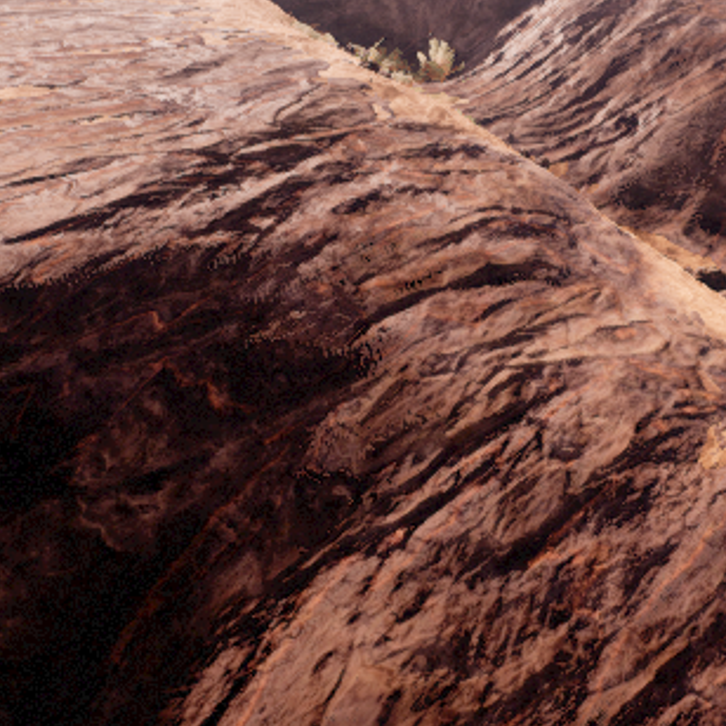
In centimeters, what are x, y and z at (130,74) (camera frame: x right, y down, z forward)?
(-178, -230, 608)

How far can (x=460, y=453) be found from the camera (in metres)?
3.33

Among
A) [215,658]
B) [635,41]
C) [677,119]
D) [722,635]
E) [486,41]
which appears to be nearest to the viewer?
[722,635]

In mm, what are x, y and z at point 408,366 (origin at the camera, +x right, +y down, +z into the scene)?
(240, 0, 3642)

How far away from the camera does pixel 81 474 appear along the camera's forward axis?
147 inches

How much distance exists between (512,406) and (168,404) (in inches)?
64.1

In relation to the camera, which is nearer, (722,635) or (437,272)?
(722,635)

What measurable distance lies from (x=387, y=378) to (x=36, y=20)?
574cm

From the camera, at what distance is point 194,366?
3.87m

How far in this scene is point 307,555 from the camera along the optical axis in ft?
11.0

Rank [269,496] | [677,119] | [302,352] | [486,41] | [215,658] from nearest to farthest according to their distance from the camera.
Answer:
[215,658] < [269,496] < [302,352] < [677,119] < [486,41]

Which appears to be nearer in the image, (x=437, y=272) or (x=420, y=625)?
(x=420, y=625)

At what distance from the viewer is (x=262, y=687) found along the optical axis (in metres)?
3.09

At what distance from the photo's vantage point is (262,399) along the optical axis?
12.3 ft

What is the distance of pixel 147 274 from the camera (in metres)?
4.09

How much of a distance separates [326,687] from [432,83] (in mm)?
9123

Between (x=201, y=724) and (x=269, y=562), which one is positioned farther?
(x=269, y=562)

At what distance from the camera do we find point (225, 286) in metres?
4.03

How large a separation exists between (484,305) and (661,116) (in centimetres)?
533

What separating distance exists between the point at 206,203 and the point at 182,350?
2.98 ft

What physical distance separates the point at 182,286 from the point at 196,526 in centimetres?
123

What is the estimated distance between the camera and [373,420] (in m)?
3.55

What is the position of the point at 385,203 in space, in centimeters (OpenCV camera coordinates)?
(15, -94, 434)
